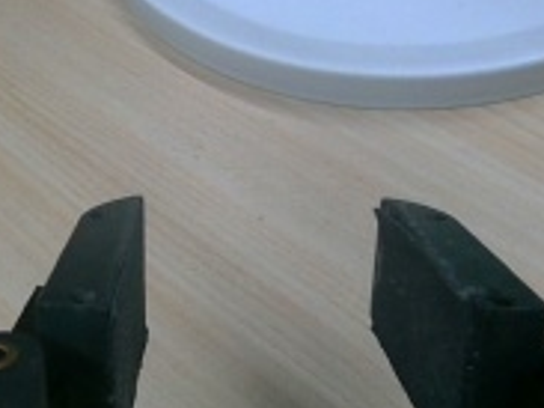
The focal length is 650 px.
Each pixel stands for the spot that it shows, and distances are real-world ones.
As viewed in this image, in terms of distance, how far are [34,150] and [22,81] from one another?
0.03 meters

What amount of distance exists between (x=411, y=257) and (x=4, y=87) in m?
0.15

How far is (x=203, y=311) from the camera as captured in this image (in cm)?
15.1

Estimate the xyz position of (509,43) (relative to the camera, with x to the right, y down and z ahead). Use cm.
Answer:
(5.9, -4.0, 16.8)

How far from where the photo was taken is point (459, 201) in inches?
6.31

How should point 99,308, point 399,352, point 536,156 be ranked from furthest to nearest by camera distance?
point 536,156, point 399,352, point 99,308

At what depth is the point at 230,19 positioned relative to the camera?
0.18 metres

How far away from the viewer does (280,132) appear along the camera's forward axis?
17.4 centimetres

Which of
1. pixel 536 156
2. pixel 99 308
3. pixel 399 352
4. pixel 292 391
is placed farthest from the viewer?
pixel 536 156

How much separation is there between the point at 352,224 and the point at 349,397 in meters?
0.04

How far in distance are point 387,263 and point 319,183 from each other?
7.1cm

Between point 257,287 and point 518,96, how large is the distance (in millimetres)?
83

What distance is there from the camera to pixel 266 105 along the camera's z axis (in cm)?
17.9

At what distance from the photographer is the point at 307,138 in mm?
173

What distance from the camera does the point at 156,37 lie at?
0.20 m

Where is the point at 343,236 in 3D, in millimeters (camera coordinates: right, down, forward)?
(17, 8, 158)

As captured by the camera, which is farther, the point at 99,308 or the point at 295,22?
the point at 295,22

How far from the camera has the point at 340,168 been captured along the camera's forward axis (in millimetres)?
168

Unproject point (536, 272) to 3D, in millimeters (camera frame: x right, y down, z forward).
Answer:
(59, 15, 150)

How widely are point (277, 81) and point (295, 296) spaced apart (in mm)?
60

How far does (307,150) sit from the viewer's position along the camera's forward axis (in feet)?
0.56

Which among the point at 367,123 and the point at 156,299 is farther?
the point at 367,123
